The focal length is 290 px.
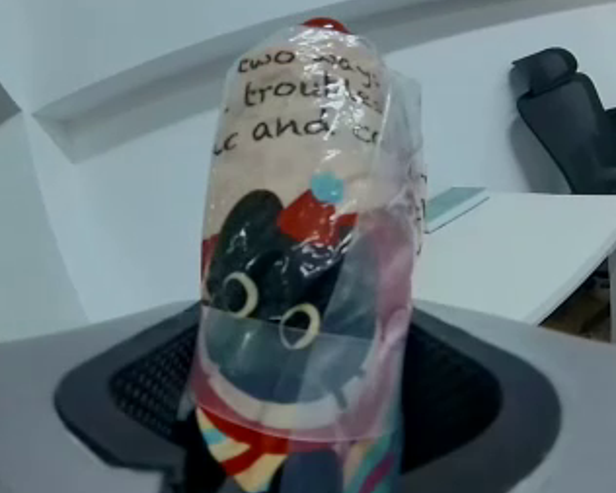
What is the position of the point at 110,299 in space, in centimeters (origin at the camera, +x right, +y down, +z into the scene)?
(-59.9, 19.2, 83.3)

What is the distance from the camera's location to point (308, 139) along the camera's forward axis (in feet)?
0.271

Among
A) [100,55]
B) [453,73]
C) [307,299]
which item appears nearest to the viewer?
[307,299]

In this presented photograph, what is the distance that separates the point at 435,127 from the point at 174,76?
0.934 metres

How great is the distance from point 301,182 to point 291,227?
0.043ft

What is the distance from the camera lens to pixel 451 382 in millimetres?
84

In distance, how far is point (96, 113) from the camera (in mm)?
766

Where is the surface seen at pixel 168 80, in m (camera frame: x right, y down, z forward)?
(-0.458, -0.512, 0.784)

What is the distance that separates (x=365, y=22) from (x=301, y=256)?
1117mm

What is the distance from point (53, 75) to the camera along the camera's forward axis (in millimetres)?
575

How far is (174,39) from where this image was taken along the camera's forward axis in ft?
2.030

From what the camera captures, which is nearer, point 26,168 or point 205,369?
point 205,369

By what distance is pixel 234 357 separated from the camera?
87 millimetres

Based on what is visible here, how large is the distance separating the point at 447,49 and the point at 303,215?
1.232 metres

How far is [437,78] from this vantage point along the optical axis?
924mm

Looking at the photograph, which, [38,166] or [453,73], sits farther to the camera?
[453,73]

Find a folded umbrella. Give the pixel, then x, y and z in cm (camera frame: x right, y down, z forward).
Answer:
[301,308], at (-0.2, 1.7, 8.2)

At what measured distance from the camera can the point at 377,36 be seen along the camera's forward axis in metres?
0.857
